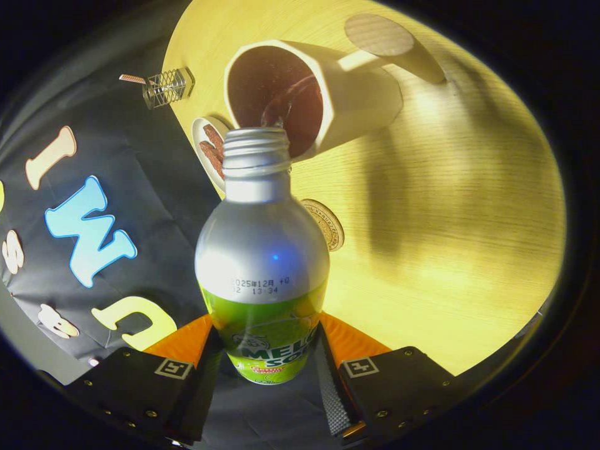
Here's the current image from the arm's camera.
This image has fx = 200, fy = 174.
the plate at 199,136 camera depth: 0.417m
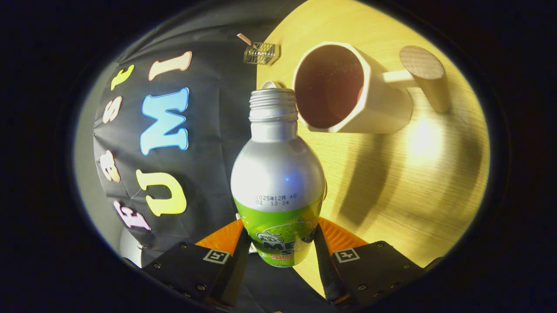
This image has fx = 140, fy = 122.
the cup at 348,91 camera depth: 0.148m
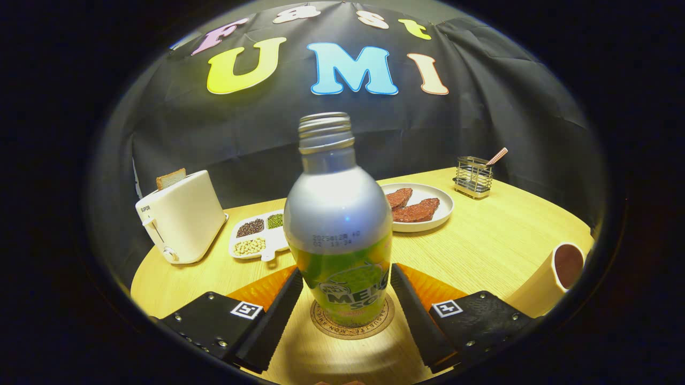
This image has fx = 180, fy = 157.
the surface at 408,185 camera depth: 0.440m
